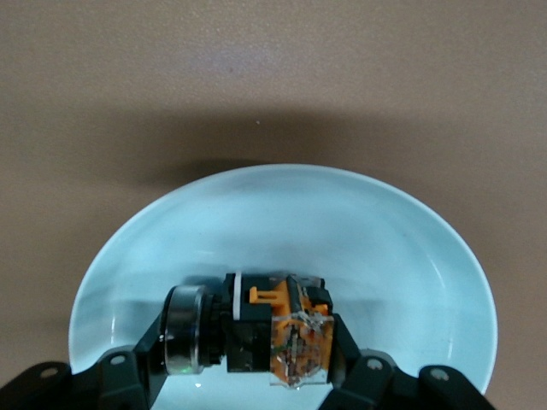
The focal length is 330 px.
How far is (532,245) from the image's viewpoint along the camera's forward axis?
15.0 cm

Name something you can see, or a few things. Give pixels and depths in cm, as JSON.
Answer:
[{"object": "light blue plate", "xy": [282, 213], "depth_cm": 13.9}, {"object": "orange switch", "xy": [286, 335], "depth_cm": 12.6}]

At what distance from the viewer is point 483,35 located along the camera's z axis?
0.403ft

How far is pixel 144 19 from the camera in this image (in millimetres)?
119

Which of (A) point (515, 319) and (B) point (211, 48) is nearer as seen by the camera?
(B) point (211, 48)

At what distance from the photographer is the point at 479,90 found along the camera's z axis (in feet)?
0.423

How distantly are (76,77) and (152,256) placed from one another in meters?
0.076

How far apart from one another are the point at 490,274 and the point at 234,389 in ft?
0.454

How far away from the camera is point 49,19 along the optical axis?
11.8 cm

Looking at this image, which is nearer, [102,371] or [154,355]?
[102,371]

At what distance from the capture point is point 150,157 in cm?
13.4

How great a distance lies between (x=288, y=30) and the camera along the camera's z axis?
12.1 centimetres

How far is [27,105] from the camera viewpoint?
0.127 m

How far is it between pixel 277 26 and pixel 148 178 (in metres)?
0.078

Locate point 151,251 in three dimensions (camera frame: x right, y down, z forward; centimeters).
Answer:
(-5.3, 1.9, 14.0)

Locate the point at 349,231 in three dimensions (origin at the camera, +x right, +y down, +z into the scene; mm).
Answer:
(32, 11, 142)

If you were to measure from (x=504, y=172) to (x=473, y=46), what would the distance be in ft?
0.176
